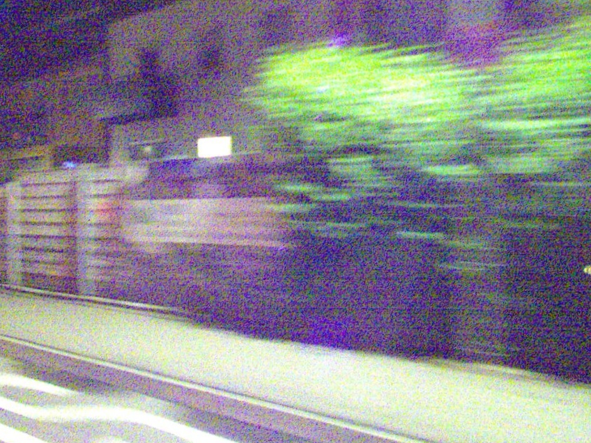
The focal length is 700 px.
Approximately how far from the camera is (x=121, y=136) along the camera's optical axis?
2249cm

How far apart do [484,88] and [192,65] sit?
51.1 feet

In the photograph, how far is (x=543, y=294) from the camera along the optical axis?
18.3ft

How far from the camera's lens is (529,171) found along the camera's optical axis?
563 cm

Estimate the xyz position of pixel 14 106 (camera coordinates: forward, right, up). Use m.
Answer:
(30.15, -12.30, 4.91)

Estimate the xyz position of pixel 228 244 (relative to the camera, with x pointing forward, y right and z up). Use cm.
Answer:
(805, -78, -26)

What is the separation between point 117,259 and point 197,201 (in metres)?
1.90

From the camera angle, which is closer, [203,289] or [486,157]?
[486,157]

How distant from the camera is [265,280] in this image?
7646 mm

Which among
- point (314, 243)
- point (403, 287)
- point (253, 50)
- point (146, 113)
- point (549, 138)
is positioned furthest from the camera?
point (146, 113)

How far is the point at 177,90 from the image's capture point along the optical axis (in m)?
20.6

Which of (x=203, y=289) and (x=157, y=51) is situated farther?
(x=157, y=51)

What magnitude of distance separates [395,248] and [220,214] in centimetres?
245

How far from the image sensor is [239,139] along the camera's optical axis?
18.9 metres

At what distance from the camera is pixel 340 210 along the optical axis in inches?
266

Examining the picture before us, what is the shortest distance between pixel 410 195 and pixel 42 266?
684 centimetres

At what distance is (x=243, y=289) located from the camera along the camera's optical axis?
313 inches

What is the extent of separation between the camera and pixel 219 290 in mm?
8183

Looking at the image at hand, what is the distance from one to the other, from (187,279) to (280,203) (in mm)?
1789

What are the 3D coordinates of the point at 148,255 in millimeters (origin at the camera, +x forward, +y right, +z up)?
(9005, -1910, -421)

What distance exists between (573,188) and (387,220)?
5.55ft

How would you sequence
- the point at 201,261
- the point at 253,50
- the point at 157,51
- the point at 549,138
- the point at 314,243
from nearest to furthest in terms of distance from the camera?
the point at 549,138
the point at 314,243
the point at 201,261
the point at 253,50
the point at 157,51
